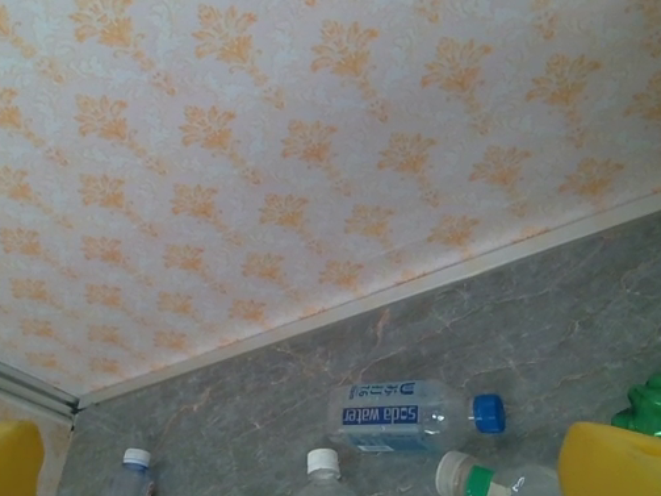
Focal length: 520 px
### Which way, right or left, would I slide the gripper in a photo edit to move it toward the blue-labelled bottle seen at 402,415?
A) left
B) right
B

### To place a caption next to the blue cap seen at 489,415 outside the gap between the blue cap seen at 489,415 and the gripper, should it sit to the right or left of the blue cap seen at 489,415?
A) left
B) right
B

